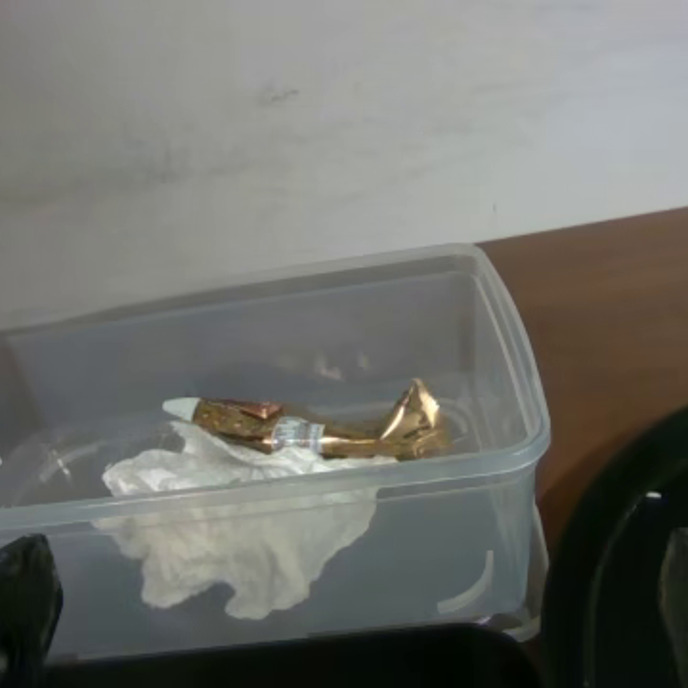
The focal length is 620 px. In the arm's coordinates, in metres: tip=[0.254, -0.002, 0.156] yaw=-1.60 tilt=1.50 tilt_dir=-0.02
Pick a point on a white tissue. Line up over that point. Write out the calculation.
White tissue: pixel (258, 547)
Spot straight below the gripper: below the picture
Offset right in the picture ≈ -0.055 m
Offset up in the picture ≈ 0.097 m
Picture right, in the arm's axes = (cos(yaw), sin(yaw)) = (cos(-1.60), sin(-1.60)) = (-0.029, -1.000)
Picture up, in the arm's axes = (-sin(yaw), cos(yaw)) = (1.000, -0.029)
Move = offset right · picture right + offset up · picture up = -0.055 · (-0.029, -1.000) + 0.097 · (1.000, -0.029) = (0.099, 0.052) m
New position = tip + move = (0.254, -0.002) + (0.099, 0.052) = (0.353, 0.050) m
Length of the move = √(0.099² + 0.052²) = 0.112 m
Lined up before moving (within 0.02 m)? 0.112 ≥ 0.02, so no
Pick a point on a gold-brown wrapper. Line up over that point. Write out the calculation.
Gold-brown wrapper: pixel (262, 427)
Spot straight below the gripper: below the picture
Offset right in the picture ≈ -0.081 m
Offset up in the picture ≈ 0.225 m
Picture right, in the arm's axes = (cos(yaw), sin(yaw)) = (cos(-1.60), sin(-1.60)) = (-0.029, -1.000)
Picture up, in the arm's axes = (-sin(yaw), cos(yaw)) = (1.000, -0.029)
Move = offset right · picture right + offset up · picture up = -0.081 · (-0.029, -1.000) + 0.225 · (1.000, -0.029) = (0.227, 0.074) m
New position = tip + move = (0.254, -0.002) + (0.227, 0.074) = (0.481, 0.072) m
Length of the move = √(0.227² + 0.074²) = 0.239 m
Lined up before moving (within 0.02 m)? 0.239 ≥ 0.02, so no
